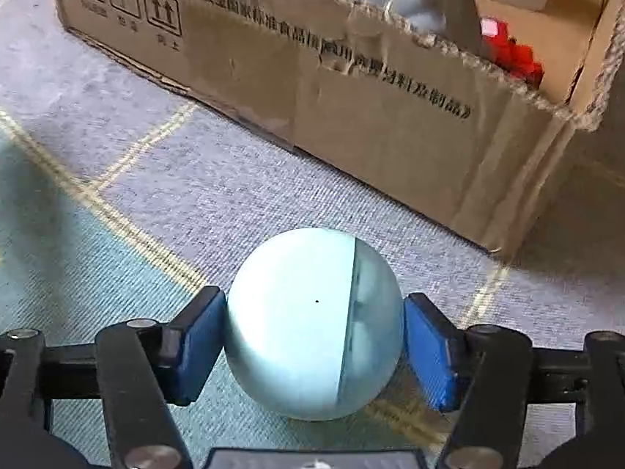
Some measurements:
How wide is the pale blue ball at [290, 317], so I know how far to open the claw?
In reality, the pale blue ball at [290, 317] is 42mm wide.
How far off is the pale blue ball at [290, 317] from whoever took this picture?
The camera sees the pale blue ball at [290, 317] at a depth of 121mm.
